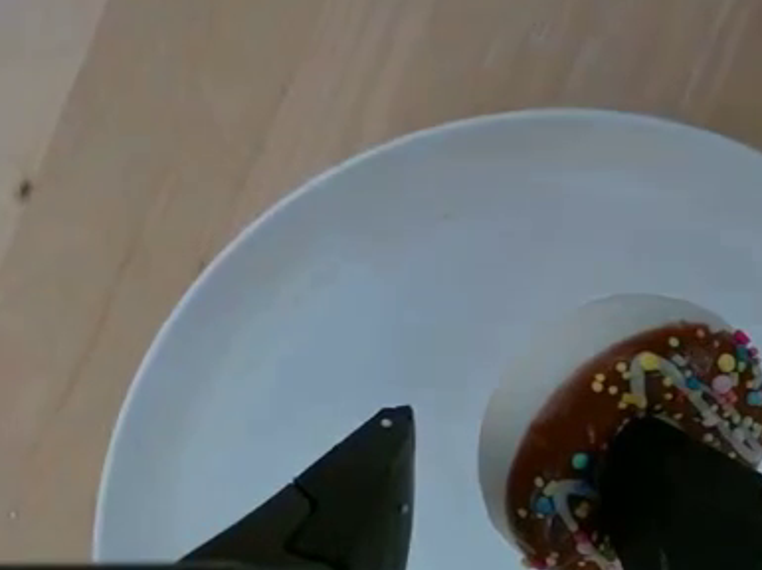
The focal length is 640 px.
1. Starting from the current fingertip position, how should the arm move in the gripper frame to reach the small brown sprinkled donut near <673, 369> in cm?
Move the gripper 2.6 centimetres right, 1.2 centimetres up and 0.6 centimetres back.
